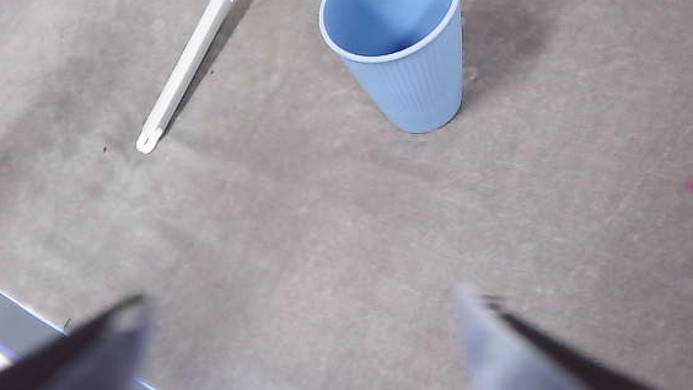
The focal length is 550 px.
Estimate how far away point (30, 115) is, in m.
0.57
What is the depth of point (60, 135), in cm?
54.5
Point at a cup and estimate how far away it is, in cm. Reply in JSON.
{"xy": [391, 9], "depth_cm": 37.0}
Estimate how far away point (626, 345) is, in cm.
30.8
